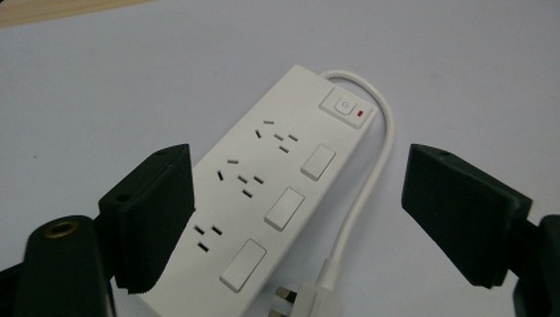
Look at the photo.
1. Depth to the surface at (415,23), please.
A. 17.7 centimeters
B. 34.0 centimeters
B
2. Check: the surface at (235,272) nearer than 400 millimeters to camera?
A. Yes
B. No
A
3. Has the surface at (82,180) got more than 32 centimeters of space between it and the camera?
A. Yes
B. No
B
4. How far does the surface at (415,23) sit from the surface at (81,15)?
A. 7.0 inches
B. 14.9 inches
B
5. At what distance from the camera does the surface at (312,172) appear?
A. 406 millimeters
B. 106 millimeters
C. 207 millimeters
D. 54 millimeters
C
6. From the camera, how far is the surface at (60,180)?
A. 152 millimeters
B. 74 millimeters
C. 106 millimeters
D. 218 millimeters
D
